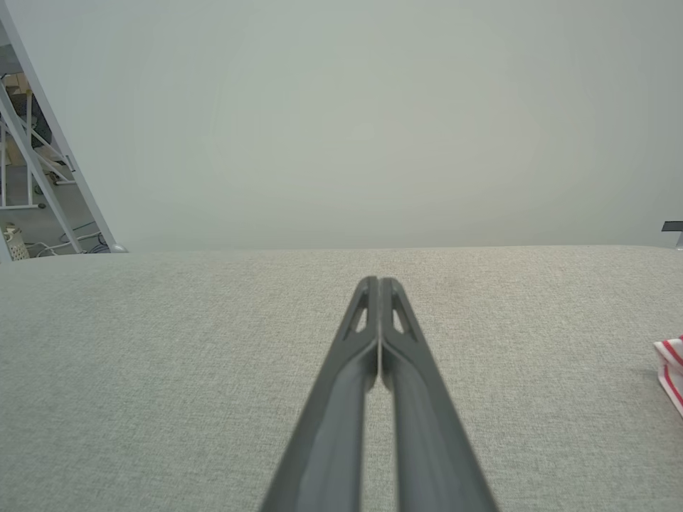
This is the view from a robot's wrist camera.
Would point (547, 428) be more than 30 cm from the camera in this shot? No
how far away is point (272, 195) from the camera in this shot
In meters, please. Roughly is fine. The depth is 0.69 m.
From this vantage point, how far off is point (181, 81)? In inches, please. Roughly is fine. Roughly 24 in.
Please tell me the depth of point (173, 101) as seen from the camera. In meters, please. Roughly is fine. I'd say 0.64 m.
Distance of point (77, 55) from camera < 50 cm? No
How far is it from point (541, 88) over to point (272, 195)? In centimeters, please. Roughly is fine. 50 cm
